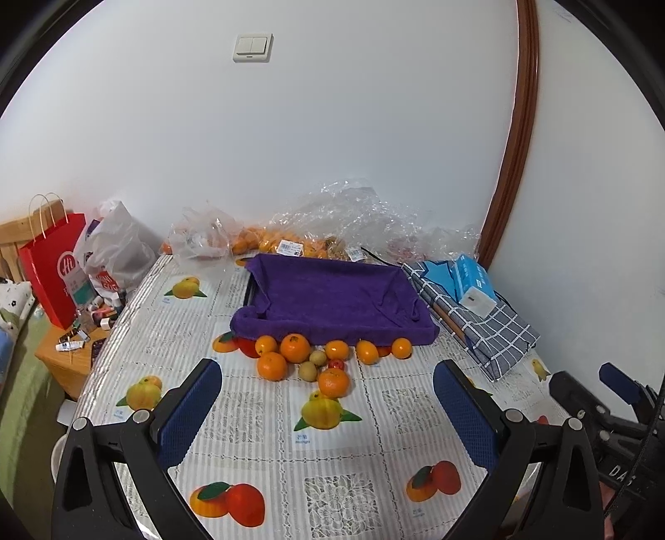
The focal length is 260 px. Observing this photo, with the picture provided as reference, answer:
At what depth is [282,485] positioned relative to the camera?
21.3 centimetres

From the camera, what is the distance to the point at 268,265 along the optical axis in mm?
524

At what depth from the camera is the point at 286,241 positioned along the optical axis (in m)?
0.601

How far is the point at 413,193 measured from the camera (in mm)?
663

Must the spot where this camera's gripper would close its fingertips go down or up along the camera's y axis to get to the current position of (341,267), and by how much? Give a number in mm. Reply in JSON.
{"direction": "up", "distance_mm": 80}

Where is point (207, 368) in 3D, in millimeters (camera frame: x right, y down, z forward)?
(-50, 33, 94)

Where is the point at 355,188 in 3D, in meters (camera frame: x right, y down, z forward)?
(0.072, -0.264, 0.637)

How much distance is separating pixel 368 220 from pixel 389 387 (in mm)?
441

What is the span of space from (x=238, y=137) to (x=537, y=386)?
0.881 meters

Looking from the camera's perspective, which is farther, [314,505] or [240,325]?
[240,325]

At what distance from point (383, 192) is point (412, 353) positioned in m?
0.443

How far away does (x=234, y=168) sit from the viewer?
1.850 feet

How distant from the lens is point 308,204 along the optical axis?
63.3 centimetres

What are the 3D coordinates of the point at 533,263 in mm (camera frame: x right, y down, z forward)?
(615, -74, 580)

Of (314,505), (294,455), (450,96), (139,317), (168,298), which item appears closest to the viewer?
(314,505)

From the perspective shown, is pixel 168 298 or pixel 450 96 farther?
pixel 450 96

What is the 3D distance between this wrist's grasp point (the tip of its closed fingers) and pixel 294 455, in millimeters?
200

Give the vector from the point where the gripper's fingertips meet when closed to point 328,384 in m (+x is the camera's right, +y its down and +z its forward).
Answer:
(0.001, 0.090, 0.184)

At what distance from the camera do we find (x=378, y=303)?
50.2 centimetres

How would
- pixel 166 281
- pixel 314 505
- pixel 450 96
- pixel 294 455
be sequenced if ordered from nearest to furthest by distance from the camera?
pixel 314 505, pixel 294 455, pixel 166 281, pixel 450 96

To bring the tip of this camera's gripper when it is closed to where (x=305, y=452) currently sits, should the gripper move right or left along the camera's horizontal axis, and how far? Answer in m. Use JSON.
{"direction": "left", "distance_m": 0.026}

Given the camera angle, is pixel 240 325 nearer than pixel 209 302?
Yes

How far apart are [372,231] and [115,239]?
2.172ft

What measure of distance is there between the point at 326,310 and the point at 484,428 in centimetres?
40.7

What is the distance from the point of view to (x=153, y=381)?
0.912 ft

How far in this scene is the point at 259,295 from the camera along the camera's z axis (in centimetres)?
45.6

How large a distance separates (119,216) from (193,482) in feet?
1.890
